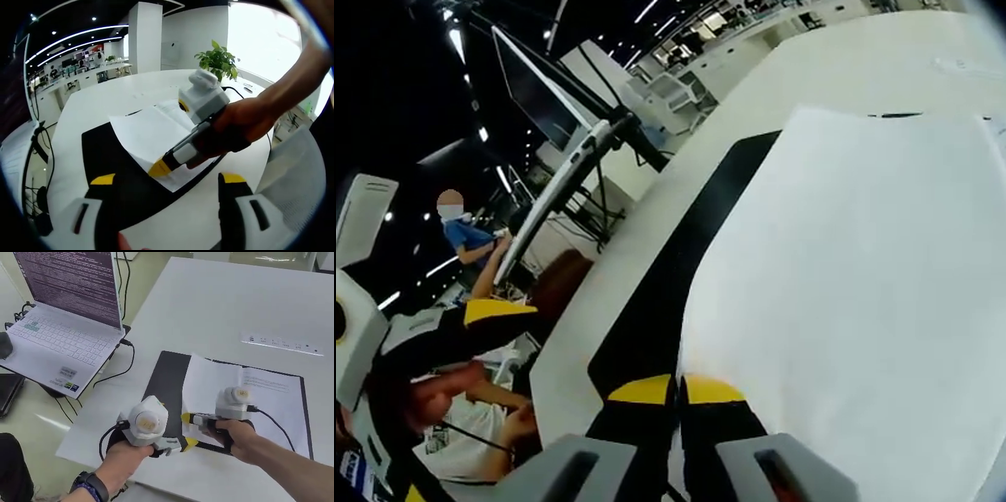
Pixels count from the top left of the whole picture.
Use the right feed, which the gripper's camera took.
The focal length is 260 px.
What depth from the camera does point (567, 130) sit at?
36.2 centimetres

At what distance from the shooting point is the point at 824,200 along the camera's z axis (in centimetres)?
14.5

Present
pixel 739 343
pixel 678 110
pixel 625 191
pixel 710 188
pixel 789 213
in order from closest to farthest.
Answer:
pixel 739 343, pixel 789 213, pixel 710 188, pixel 625 191, pixel 678 110

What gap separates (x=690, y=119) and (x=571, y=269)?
2.571 metres

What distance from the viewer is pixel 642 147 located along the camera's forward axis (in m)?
0.481

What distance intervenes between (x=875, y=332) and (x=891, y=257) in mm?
40

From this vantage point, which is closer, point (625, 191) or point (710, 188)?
point (710, 188)

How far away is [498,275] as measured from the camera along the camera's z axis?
0.284 meters

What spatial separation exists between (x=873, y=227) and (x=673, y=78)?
10.116 ft

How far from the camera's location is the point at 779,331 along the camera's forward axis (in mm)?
117

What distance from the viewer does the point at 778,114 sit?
10.78 inches

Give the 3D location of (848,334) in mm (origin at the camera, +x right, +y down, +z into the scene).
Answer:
(80, 36, 91)

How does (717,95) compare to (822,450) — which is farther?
(717,95)

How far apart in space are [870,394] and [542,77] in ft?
1.336

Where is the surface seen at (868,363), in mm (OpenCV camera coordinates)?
(83, 46, 76)

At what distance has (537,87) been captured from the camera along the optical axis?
0.279 metres

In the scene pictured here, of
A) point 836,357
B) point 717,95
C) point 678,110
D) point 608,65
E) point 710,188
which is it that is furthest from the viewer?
point 608,65

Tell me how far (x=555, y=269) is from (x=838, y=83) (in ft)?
5.014

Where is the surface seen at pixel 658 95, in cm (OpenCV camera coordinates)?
(-15.9, -197.6, 281.7)

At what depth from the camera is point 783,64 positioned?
416 millimetres

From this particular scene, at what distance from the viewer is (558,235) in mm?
1486

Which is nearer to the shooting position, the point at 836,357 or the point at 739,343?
the point at 836,357
